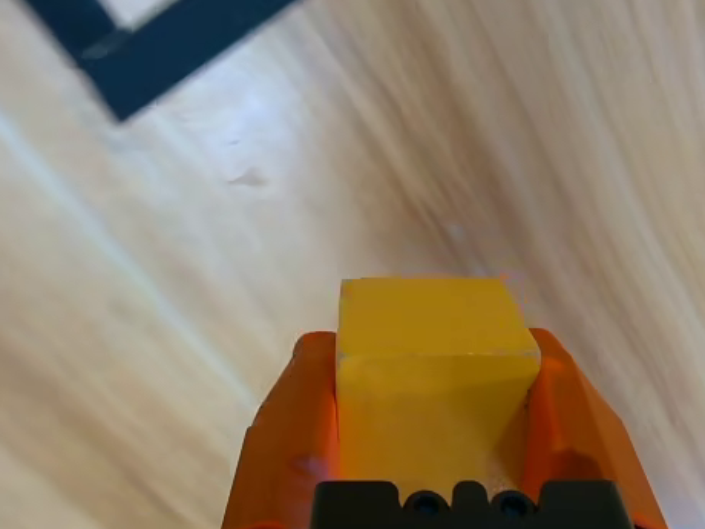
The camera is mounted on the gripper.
Prompt: Tell me the distance from the camera to the yellow cube at [437, 370]. Measure in centimeters. Round it.
Response: ~12 centimetres

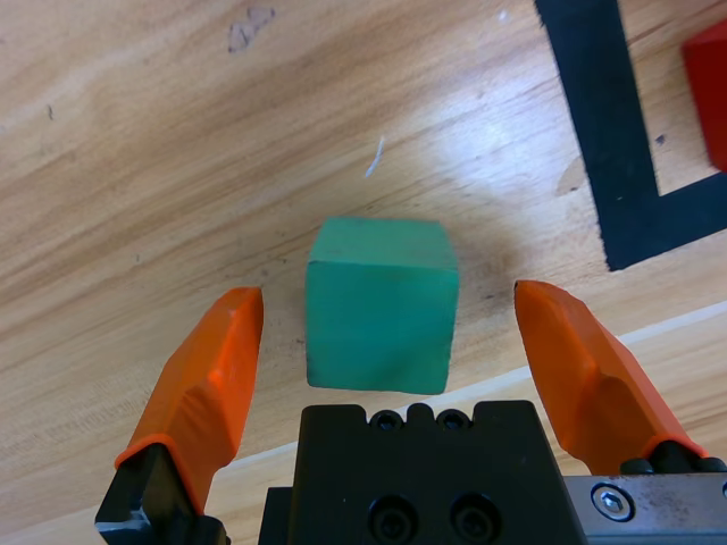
Prompt: Tell me the distance from the camera to the green block at [379, 303]. Measure in centimeters. Round it.
Response: ~12 centimetres

